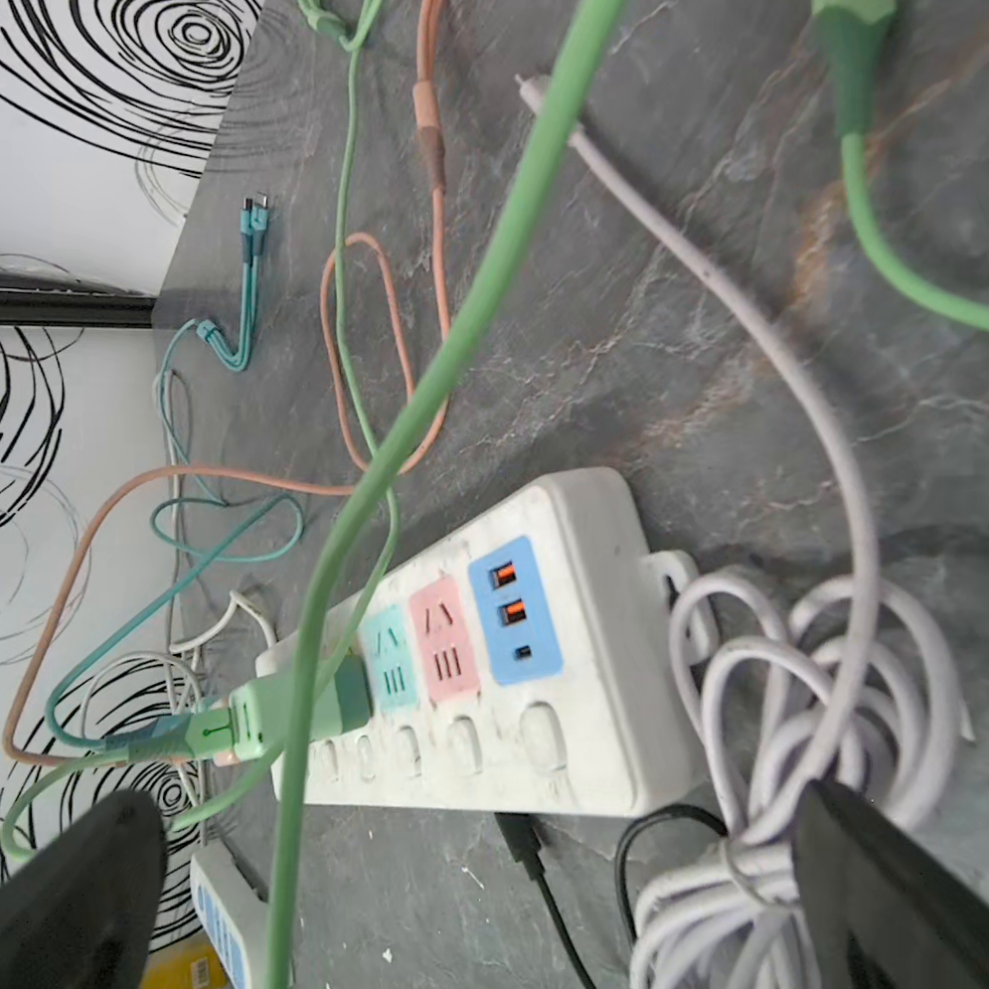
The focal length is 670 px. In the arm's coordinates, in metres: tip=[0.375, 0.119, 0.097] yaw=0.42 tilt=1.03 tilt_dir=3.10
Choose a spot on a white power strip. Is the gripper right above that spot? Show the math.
White power strip: pixel (527, 712)
Going straight down, the gripper lands at: (816, 677)
Gap right in the picture ≈ -0.065 m
Gap up in the picture ≈ -0.026 m
Picture right, in the arm's axes = (cos(yaw), sin(yaw)) = (cos(0.42), sin(0.42)) = (0.913, 0.408)
Picture up, in the arm's axes = (-sin(yaw), cos(yaw)) = (-0.408, 0.913)
Move = gap right × picture right + gap up × picture up = -0.065 × (0.913, 0.408) + (-0.026) × (-0.408, 0.913) = (-0.049, -0.050) m
New position = tip + move = (0.375, 0.119) + (-0.049, -0.050) = (0.326, 0.069) m
Distance to move = √((-0.049)² + (-0.050)²) = 0.070 m
Lined up (within 0.02 m)? 0.070 ≥ 0.02, so no
